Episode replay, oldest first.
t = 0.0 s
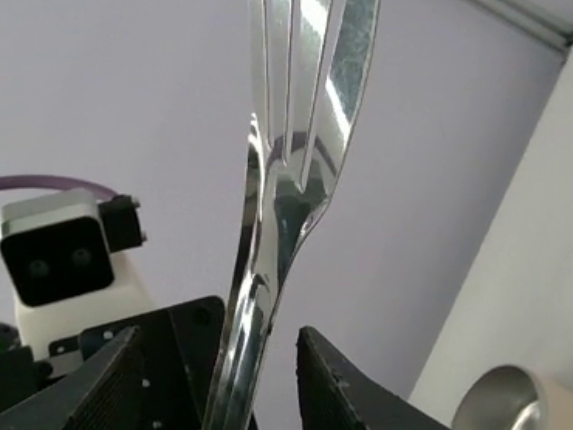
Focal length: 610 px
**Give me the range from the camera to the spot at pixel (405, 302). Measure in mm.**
867

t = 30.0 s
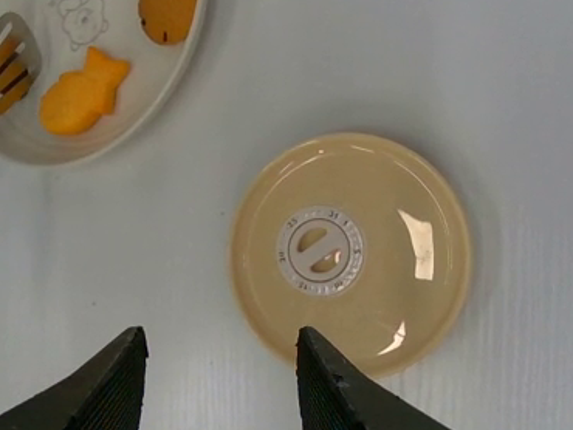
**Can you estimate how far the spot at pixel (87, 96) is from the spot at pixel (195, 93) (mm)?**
64

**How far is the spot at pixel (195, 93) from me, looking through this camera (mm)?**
335

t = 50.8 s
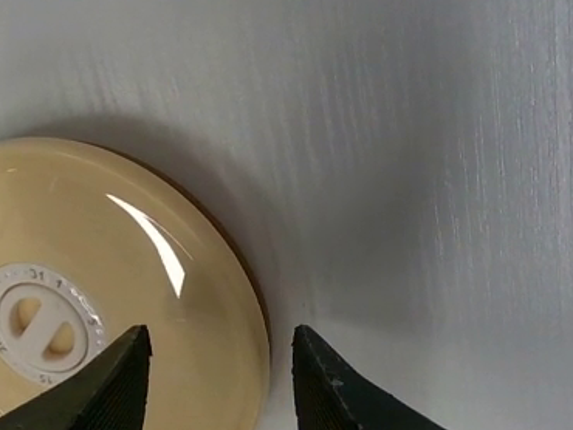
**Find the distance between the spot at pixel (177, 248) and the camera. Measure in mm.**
145

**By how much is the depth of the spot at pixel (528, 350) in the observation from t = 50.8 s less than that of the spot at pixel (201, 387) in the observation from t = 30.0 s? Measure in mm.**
179

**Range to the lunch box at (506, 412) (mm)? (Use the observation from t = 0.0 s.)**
575

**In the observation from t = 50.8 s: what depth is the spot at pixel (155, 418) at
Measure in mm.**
169

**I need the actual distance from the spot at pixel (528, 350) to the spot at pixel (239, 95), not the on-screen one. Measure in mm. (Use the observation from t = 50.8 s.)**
89

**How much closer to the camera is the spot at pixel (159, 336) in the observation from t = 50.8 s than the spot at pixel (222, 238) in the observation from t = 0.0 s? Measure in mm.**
652

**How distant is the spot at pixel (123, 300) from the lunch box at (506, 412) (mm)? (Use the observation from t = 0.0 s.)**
449

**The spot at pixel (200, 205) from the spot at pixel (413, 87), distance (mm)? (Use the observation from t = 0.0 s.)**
335

